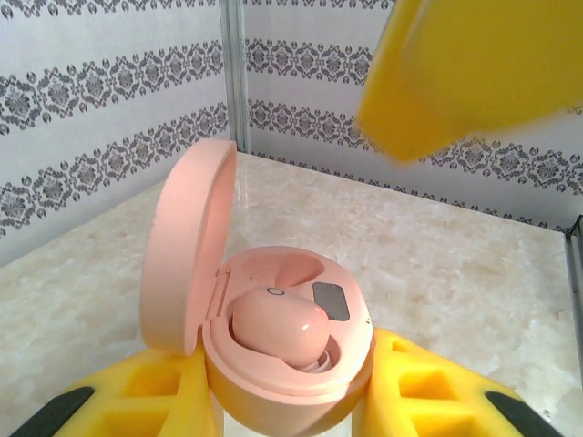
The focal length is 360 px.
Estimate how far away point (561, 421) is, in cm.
33.0
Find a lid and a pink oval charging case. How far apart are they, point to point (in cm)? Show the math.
Lid: at (187, 240), depth: about 5.6 cm
Pink oval charging case: at (189, 291), depth: about 5.9 cm
Difference in the image plane: about 0.9 cm
Depth difference = 5.9 - 5.6 = 0.3 cm
Distance = sqrt(difference in the image plane^2 + depth difference^2) = sqrt(0.9^2 + 0.3^2) = 0.9 cm
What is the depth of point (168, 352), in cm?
6.8
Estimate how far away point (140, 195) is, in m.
0.680
